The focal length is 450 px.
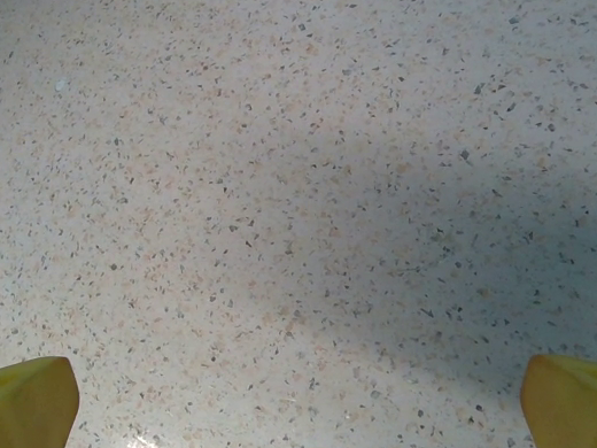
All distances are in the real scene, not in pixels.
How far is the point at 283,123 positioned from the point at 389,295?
0.100 meters

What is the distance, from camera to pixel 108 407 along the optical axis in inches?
8.47

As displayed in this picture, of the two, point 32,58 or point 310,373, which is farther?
point 32,58

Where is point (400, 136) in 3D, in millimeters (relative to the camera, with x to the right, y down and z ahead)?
(46, -40, 203)

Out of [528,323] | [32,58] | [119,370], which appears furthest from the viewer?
[32,58]

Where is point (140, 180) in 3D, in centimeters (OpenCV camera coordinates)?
(-8.7, -2.4, 24.5)

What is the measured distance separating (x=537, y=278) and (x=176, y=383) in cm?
16.0

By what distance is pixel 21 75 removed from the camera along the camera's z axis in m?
0.303

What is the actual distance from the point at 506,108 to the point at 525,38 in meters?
0.035

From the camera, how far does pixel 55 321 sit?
23.9cm

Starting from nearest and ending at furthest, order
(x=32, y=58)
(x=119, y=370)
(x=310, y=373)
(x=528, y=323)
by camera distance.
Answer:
(x=528, y=323), (x=310, y=373), (x=119, y=370), (x=32, y=58)

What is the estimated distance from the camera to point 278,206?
21.4 cm

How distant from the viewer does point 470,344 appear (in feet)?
0.566

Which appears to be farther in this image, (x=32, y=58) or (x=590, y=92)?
(x=32, y=58)

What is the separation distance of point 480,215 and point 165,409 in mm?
162

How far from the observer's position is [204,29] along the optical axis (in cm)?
25.9

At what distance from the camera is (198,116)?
0.243 metres

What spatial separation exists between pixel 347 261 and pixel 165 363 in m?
0.098

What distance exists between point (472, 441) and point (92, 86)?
10.94 inches

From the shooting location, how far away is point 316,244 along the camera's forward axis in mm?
203

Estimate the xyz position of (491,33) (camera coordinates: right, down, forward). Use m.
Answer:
(0.088, -0.086, 0.202)

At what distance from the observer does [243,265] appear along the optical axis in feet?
0.694

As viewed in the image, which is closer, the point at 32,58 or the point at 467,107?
the point at 467,107
